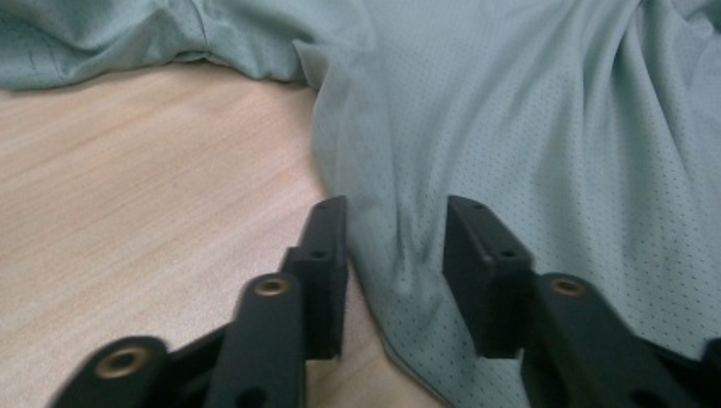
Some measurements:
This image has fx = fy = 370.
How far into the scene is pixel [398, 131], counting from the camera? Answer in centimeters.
That's 12.5 cm.
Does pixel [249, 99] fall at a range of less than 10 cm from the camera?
No.
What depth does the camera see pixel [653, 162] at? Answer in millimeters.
132 mm, roughly.
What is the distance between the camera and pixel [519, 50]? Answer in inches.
About 6.5 in.
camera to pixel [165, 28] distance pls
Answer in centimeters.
Approximately 13.7 cm.
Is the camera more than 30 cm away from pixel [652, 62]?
No.
